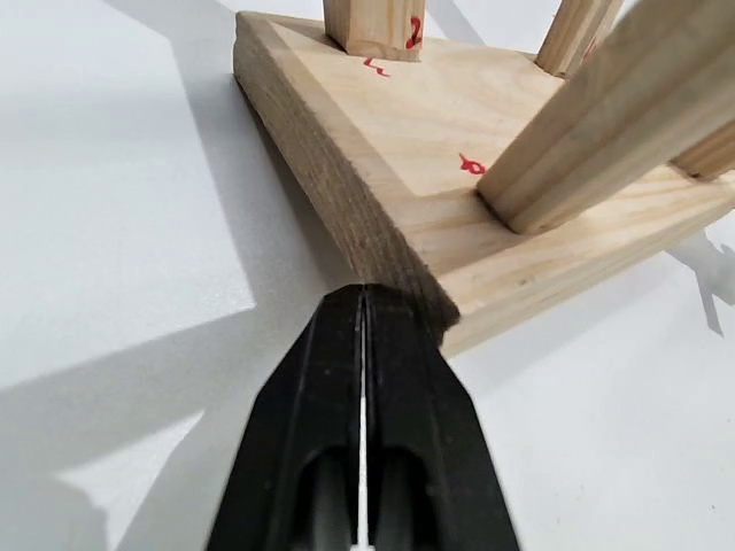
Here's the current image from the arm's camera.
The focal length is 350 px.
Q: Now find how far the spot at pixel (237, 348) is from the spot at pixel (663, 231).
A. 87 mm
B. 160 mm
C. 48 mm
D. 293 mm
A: B.
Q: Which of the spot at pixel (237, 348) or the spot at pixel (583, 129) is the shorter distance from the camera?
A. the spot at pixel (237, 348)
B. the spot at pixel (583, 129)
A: B.
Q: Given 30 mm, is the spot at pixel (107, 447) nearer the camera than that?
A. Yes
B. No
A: B.
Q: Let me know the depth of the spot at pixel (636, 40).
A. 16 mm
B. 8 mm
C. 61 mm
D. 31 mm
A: C.
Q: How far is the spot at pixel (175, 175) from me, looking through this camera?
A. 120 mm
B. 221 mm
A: A.
